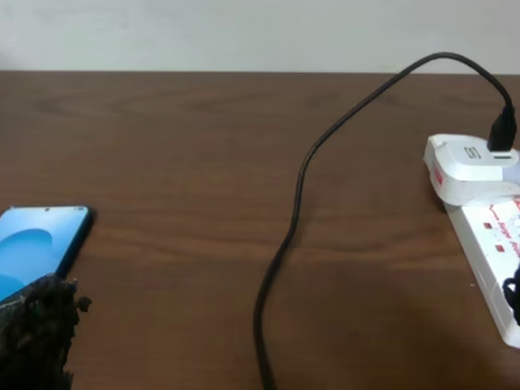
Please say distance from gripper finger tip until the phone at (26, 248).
Approximately 29.7 cm.
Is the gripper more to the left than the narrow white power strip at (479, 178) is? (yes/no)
Yes.
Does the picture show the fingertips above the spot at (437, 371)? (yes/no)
Yes.
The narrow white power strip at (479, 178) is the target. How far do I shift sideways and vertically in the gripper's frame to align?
Right: 14.5 cm and down: 8.5 cm.
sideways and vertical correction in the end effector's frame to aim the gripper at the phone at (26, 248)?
Left: 18.5 cm and down: 13.5 cm.
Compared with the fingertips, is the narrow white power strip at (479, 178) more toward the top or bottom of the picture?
Top.
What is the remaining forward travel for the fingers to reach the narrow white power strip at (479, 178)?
Approximately 20.8 cm.
